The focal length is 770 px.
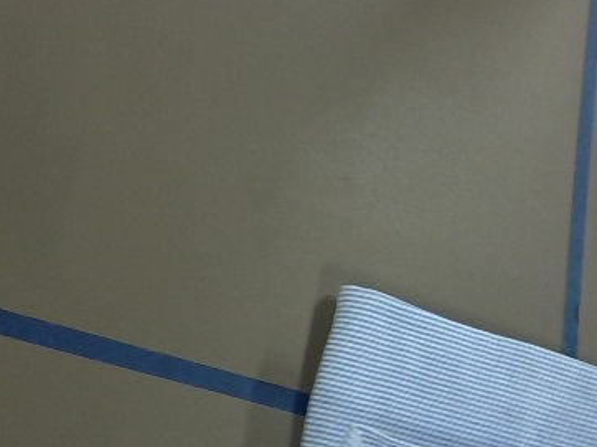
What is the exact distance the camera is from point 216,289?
1.100ft

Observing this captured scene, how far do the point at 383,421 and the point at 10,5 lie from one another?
0.25 m

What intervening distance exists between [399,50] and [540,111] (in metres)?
0.09

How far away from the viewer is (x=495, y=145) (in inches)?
16.28

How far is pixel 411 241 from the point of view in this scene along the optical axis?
1.243 ft

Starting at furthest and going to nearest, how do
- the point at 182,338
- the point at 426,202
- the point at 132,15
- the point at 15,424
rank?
the point at 426,202
the point at 132,15
the point at 182,338
the point at 15,424

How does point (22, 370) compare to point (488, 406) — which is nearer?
point (22, 370)

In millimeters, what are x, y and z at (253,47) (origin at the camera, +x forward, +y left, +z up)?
(372, 22, 86)

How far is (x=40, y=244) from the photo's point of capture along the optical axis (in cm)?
31.1

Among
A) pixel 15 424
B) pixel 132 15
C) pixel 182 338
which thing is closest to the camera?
pixel 15 424

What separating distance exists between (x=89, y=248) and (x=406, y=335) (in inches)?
5.91

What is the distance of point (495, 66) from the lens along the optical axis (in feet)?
1.40

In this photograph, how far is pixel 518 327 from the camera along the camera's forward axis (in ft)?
1.28

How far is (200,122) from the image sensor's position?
1.153 ft

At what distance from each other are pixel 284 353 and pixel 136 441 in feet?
0.25

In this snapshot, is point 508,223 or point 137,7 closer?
point 137,7

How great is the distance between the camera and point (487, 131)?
1.359ft

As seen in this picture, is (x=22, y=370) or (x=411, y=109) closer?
(x=22, y=370)

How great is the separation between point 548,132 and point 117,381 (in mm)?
268

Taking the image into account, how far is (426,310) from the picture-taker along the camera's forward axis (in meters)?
0.37

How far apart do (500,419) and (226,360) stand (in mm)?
139

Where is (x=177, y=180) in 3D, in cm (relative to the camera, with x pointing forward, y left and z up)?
(34.0, 5.4, 1.9)

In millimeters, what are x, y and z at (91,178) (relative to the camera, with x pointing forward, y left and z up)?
(326, 89, 19)
